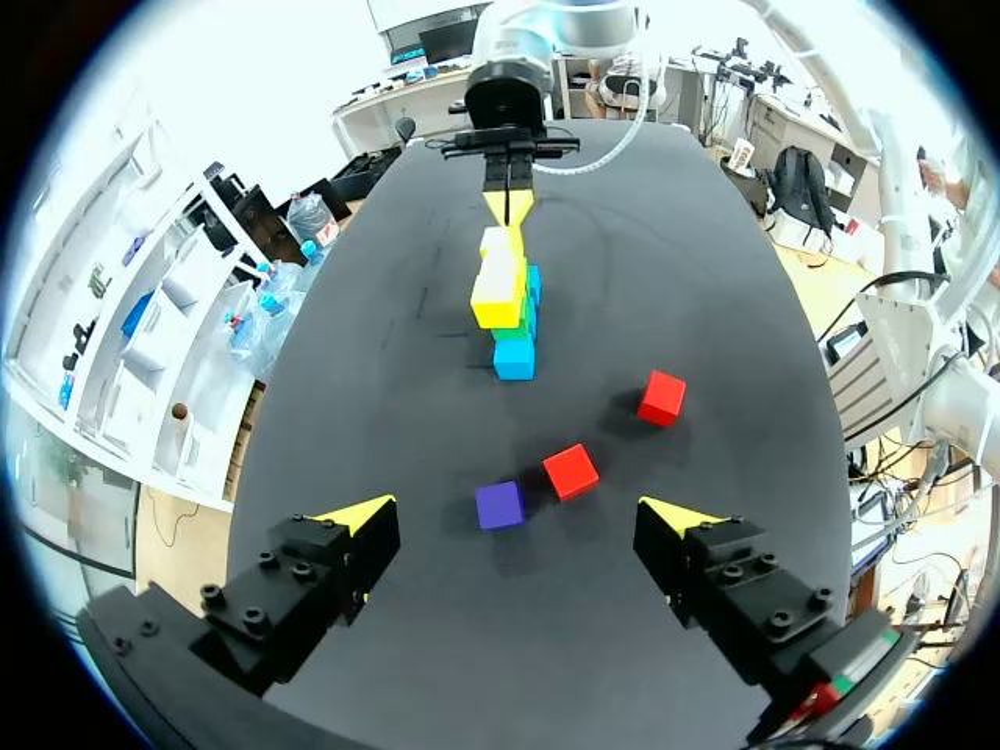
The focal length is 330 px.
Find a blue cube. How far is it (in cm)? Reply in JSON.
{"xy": [511, 352], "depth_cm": 27.3}
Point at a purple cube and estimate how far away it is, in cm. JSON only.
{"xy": [497, 500], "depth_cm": 22.1}
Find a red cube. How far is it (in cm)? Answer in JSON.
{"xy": [664, 389], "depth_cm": 23.9}
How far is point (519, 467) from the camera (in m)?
0.260
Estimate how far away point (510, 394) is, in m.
0.291
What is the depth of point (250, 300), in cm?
111.9
